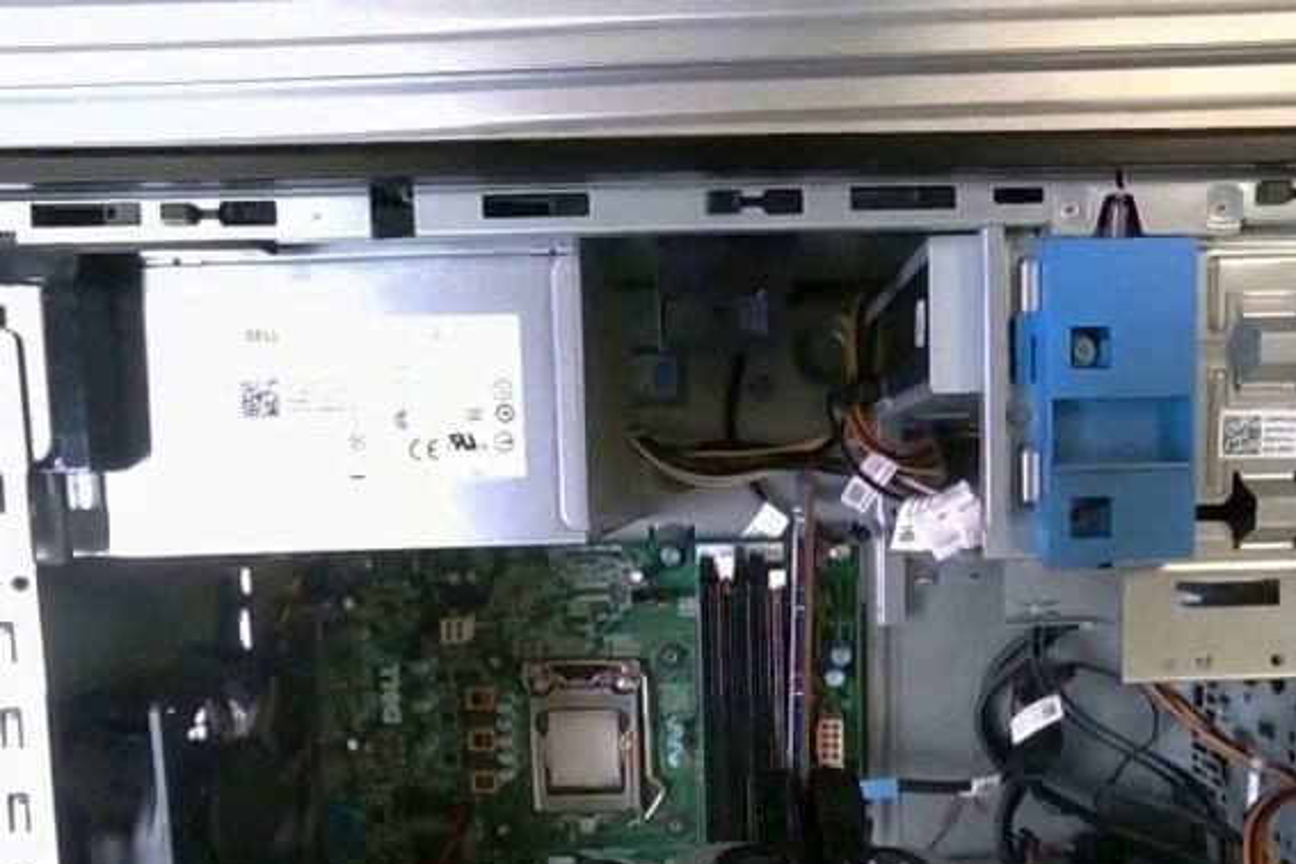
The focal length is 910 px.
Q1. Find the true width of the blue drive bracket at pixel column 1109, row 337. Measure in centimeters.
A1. 4 centimeters

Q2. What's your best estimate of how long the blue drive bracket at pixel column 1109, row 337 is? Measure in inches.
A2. That's around 3 inches.

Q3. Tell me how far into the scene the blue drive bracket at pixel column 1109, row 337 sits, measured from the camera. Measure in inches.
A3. Depth: 9 inches.

